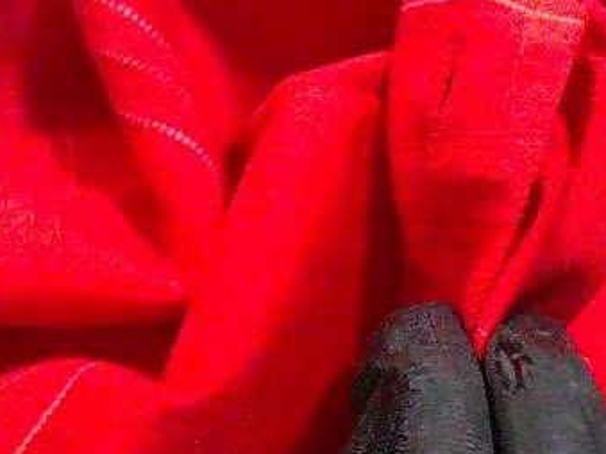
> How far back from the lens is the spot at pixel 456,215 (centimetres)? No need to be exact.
About 9 cm
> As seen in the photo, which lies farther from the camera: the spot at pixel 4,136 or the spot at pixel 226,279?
The spot at pixel 4,136
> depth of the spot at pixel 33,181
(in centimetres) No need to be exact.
About 12 cm
